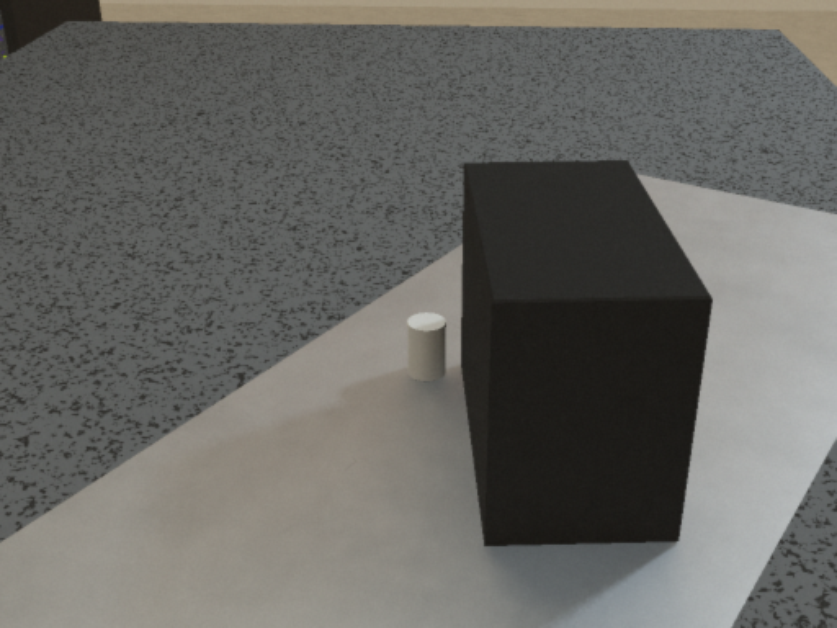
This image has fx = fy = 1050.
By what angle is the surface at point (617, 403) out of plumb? 0 degrees
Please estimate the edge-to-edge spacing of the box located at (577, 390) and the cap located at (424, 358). 0.7 cm
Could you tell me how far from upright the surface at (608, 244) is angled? 90 degrees
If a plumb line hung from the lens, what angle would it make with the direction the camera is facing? 62 degrees
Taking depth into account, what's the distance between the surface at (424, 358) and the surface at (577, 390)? 13.1 cm
